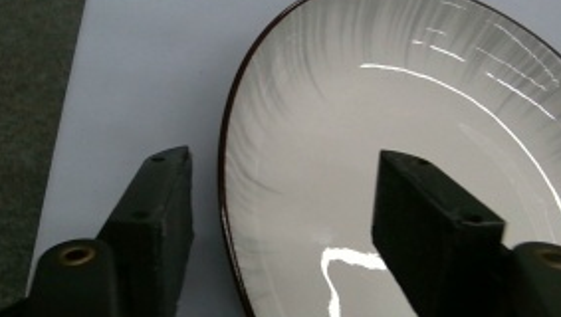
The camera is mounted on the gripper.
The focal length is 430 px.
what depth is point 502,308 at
7.3 centimeters.

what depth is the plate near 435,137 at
18.7 centimeters.

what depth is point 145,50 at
15.2 centimeters.

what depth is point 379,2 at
17.0 centimeters.

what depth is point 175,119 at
14.5 centimeters.

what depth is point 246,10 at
18.0 centimeters.

